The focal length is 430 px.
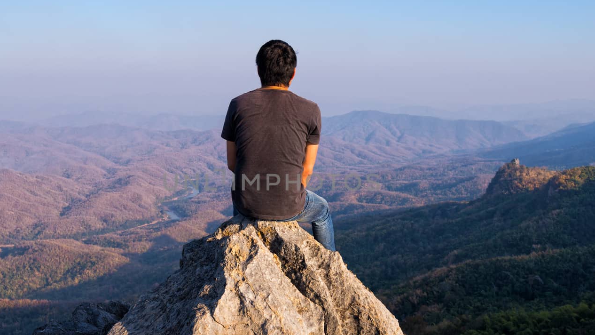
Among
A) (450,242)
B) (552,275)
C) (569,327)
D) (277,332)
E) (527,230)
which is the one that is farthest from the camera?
(450,242)

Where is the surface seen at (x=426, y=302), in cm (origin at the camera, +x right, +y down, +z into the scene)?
(765, 807, 2606)

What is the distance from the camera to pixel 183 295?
5.49 meters

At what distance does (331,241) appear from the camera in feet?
22.0

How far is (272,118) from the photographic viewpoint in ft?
17.1

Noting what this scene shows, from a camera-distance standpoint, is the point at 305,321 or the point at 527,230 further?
the point at 527,230

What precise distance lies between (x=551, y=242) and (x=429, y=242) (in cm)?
1747

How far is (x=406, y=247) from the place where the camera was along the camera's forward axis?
51.6m

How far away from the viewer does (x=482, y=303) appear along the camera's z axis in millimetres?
24216

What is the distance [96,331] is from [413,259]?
41180 mm

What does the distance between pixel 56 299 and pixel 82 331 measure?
81.5 m

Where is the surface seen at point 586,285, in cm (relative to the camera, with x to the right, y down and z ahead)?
(1543, 635, 2389)

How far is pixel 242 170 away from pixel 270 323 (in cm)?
188

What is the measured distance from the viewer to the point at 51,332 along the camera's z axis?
747 cm

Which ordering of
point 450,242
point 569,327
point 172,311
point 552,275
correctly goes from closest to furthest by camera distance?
point 172,311 < point 569,327 < point 552,275 < point 450,242

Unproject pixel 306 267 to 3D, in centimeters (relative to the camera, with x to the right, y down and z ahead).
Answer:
(11, 132, 564)

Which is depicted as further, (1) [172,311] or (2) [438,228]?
(2) [438,228]

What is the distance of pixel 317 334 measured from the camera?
494 centimetres

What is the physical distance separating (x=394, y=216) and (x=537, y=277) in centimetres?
4472

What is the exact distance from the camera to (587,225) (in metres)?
38.4

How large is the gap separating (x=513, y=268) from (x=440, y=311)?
705 cm

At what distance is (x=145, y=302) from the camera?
18.7ft
